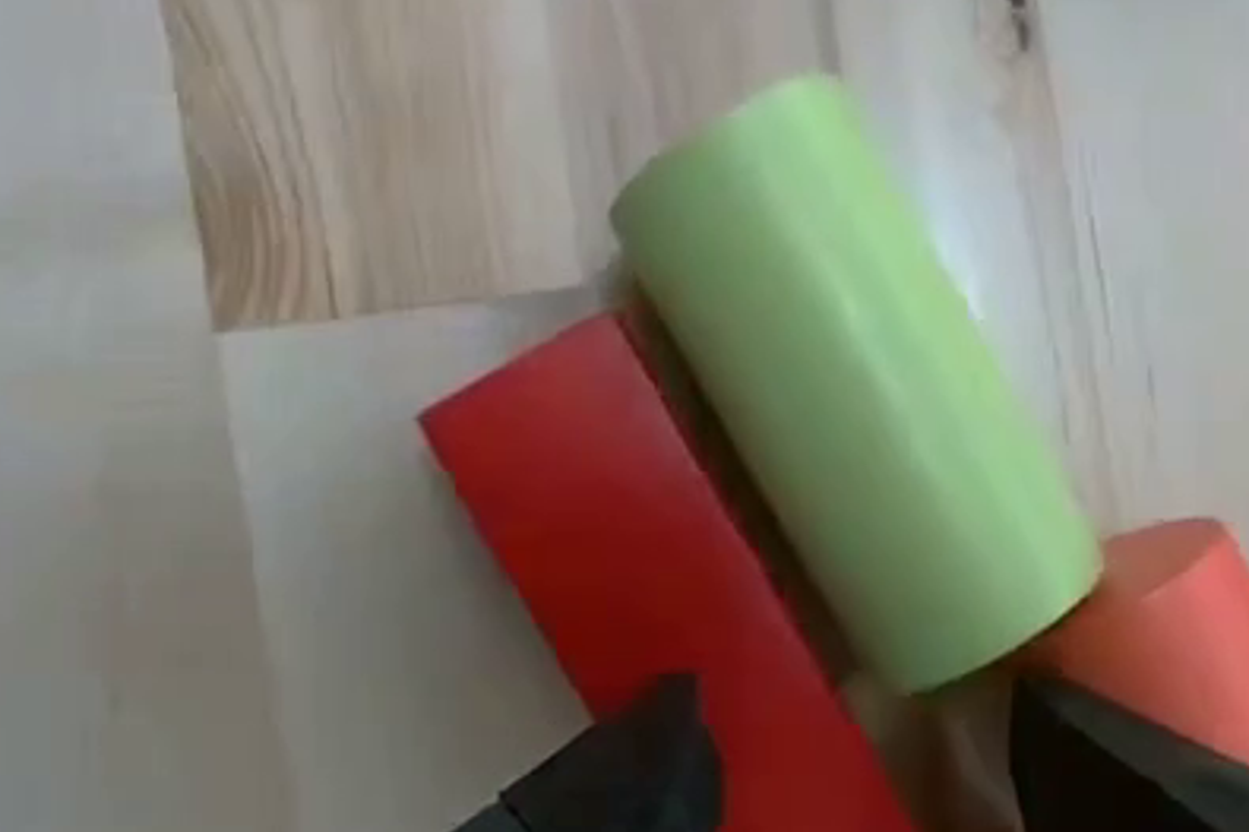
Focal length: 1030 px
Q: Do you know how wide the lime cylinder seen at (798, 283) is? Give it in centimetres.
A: 3 cm.
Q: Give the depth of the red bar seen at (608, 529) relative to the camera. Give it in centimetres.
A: 11 cm.
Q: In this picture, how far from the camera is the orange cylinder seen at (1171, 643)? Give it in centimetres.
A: 10 cm.
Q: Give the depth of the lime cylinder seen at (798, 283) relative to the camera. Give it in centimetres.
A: 10 cm.
